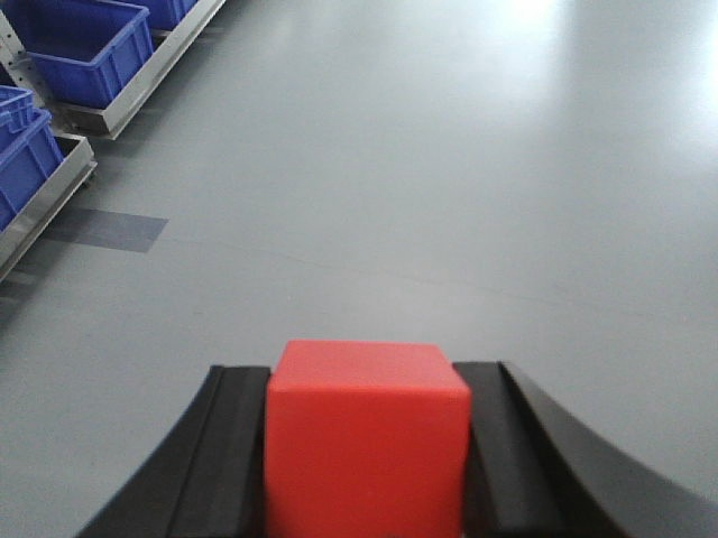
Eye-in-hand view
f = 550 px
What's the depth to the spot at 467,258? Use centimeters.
146.9 cm

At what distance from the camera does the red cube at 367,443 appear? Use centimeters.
9.4 cm

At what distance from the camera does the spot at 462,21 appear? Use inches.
86.8 in

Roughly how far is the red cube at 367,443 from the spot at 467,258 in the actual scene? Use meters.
1.404 m

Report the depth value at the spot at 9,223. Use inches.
53.4 in

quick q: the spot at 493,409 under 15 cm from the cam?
Yep

